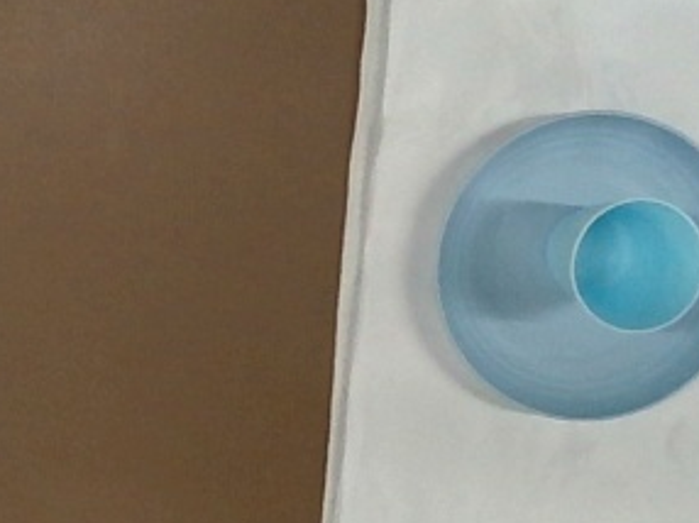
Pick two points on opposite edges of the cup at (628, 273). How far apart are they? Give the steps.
Real size ≈ 7.8 cm
Opposite edges: (628, 201), (628, 331)
Size in the image = 331 - 201 = 130 px
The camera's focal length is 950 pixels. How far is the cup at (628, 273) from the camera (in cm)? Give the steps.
Depth = focal length · real size / size in the image = 950 · 7.8 / 130 = 57.0 cm
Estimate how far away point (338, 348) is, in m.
0.63
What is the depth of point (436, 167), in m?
0.61
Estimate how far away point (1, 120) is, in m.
0.62
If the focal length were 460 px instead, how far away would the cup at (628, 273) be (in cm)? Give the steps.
Depth = focal length · real size / size in the image = 460 · 7.8 / 130 = 27.6 cm
